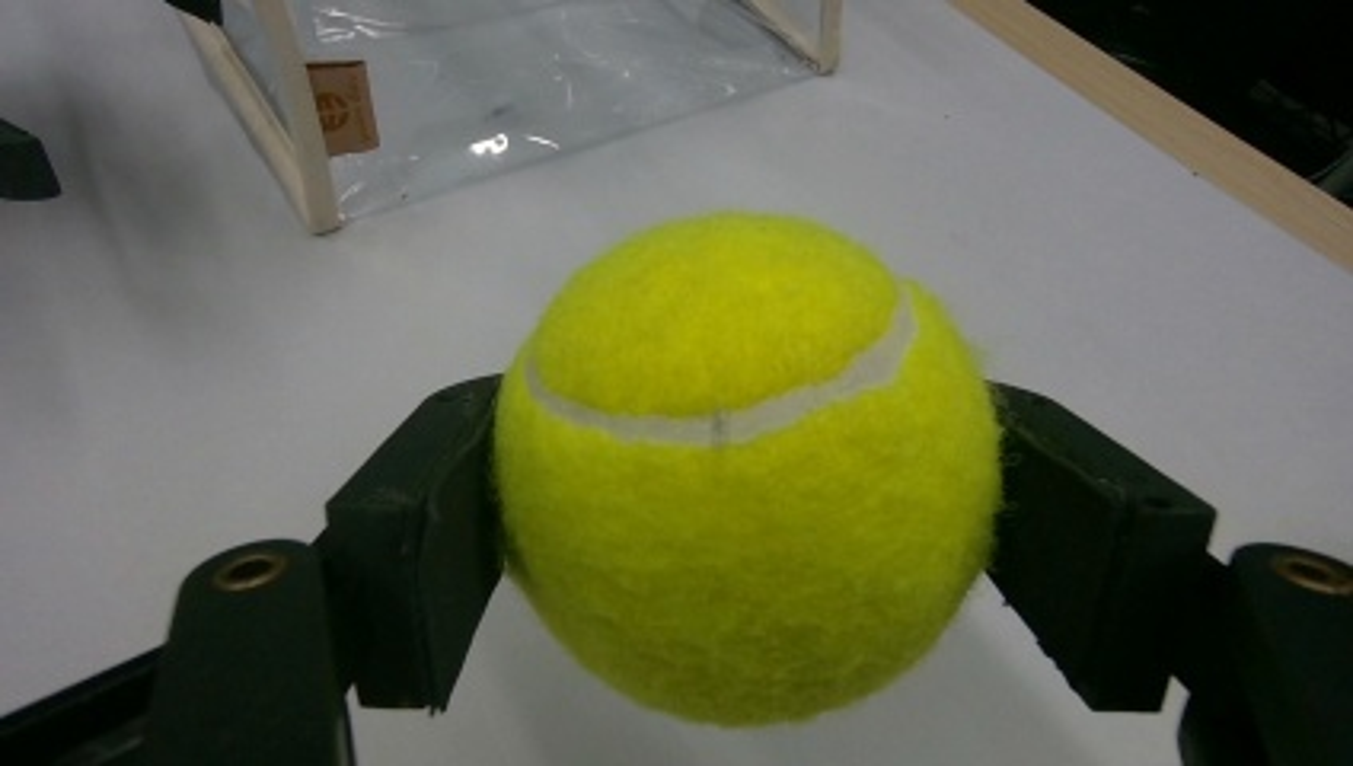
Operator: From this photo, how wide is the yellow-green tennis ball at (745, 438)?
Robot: Close to 5.4 centimeters.
